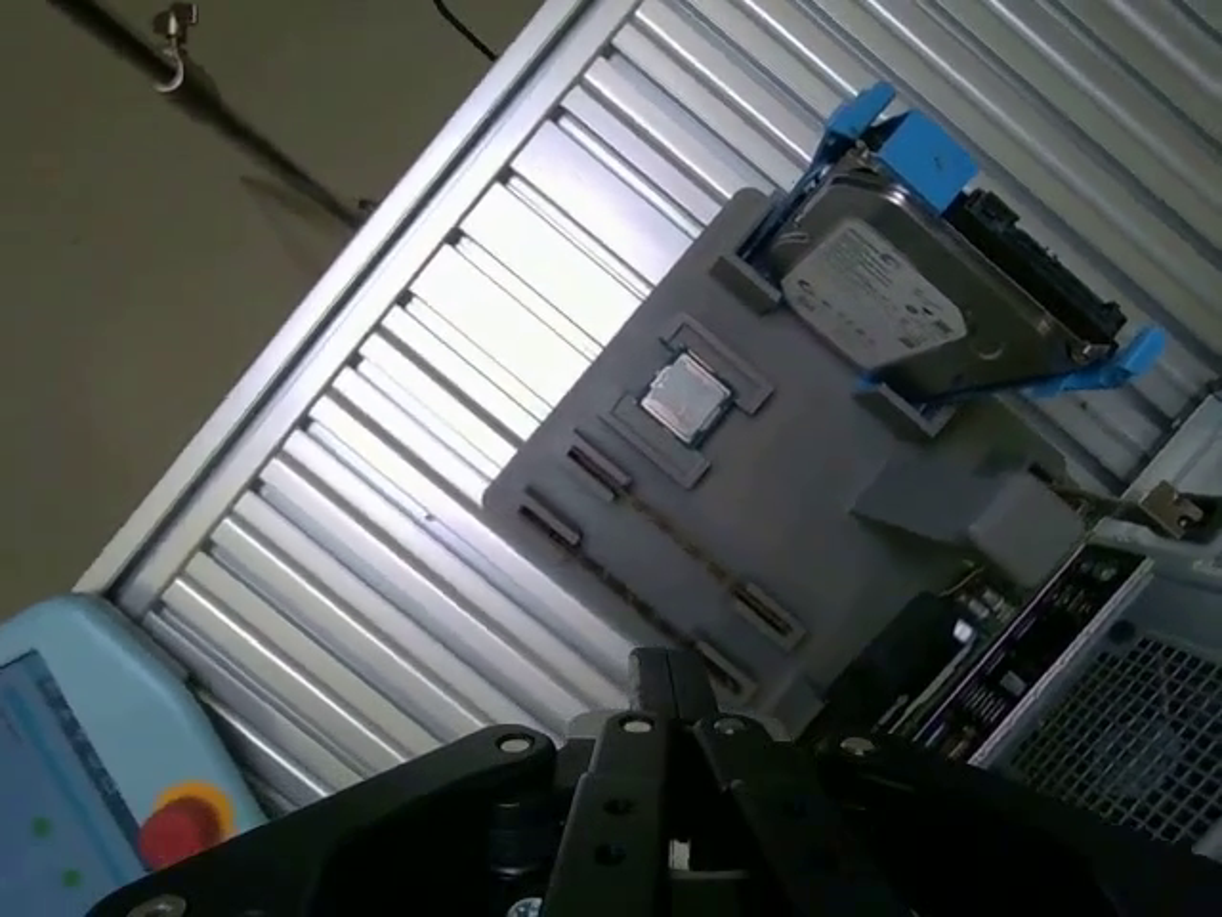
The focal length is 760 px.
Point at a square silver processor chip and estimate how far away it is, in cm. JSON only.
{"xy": [684, 400], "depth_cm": 35.7}
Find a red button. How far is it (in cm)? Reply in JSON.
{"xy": [184, 826], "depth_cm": 33.2}
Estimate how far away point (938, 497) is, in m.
0.288
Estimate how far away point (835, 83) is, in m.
0.371
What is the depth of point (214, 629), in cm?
38.0
